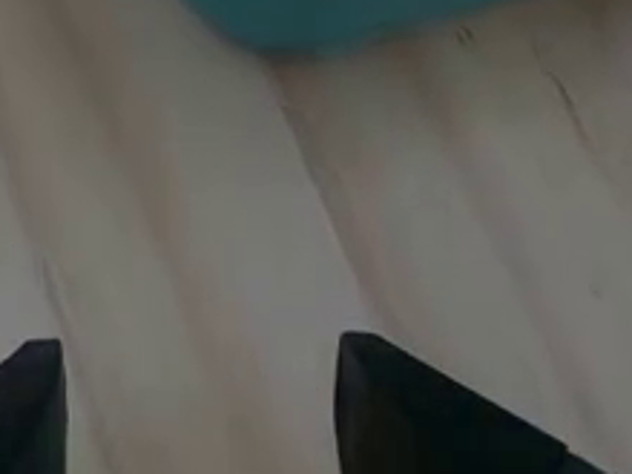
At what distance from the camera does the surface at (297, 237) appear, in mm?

180 millimeters

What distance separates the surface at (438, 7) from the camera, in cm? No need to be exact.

18 centimeters

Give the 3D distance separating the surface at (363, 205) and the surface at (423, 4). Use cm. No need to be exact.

4 centimeters

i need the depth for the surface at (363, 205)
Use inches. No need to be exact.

7 inches

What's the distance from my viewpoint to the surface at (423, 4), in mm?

172 millimeters

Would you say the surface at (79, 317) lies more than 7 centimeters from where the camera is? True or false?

True

